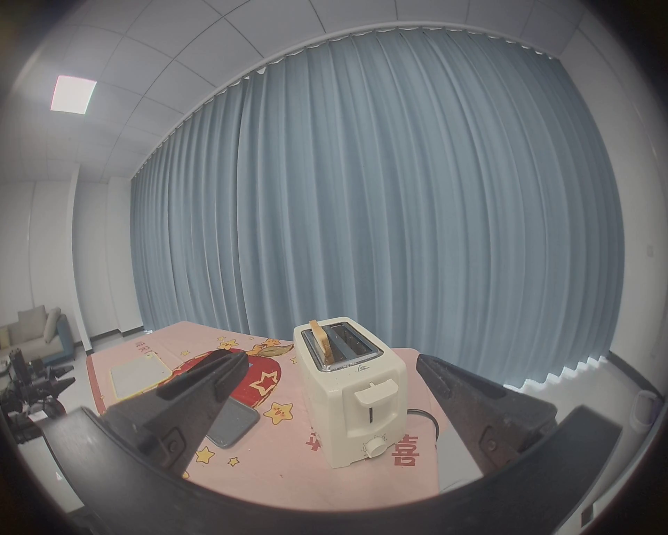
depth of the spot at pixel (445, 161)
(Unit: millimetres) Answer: approx. 787 mm
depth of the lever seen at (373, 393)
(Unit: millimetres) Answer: approx. 169 mm
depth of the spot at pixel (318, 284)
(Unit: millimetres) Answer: approx. 1071 mm
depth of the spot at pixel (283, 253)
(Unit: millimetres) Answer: approx. 1172 mm
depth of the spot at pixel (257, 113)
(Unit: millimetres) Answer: approx. 1091 mm
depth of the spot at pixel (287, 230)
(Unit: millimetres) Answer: approx. 1086 mm
